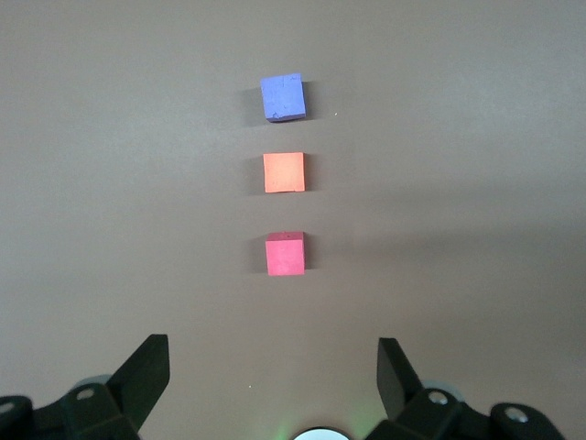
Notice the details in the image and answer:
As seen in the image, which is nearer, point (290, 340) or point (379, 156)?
point (379, 156)

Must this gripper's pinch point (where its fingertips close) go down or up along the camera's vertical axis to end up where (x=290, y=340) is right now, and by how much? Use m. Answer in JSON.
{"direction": "down", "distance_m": 0.158}

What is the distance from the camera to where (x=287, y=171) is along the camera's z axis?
552 mm

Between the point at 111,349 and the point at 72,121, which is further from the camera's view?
the point at 111,349

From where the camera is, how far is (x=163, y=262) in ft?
2.130

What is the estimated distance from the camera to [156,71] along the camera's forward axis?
58.7 centimetres

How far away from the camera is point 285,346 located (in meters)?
0.673

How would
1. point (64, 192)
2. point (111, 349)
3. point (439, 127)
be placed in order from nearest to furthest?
point (439, 127) → point (64, 192) → point (111, 349)

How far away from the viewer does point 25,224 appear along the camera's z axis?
643 mm

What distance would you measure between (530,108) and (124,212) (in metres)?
0.715

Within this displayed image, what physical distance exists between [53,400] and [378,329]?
0.666 metres

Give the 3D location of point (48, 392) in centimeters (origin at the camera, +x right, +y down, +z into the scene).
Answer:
(-50.0, 34.0, 71.0)

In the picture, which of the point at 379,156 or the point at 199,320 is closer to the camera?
the point at 379,156

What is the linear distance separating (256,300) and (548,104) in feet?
1.949

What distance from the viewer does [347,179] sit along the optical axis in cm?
60.9

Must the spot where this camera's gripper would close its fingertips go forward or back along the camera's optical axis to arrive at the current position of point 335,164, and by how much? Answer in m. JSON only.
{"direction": "forward", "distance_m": 0.441}

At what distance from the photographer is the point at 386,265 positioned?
63.5 centimetres

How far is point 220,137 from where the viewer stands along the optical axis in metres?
0.604

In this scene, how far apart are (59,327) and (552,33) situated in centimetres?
100.4

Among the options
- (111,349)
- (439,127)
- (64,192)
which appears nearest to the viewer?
(439,127)

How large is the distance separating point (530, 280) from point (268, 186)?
49.4cm

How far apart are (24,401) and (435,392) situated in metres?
0.118

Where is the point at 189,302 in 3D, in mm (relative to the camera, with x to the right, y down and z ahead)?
(-198, 148, 663)

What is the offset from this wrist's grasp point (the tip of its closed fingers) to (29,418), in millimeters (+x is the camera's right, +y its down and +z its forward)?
(-64, -8, -66)

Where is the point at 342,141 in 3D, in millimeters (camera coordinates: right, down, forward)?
(79, -138, 597)

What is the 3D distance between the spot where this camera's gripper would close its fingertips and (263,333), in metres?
0.527

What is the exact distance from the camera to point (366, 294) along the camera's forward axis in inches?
25.46
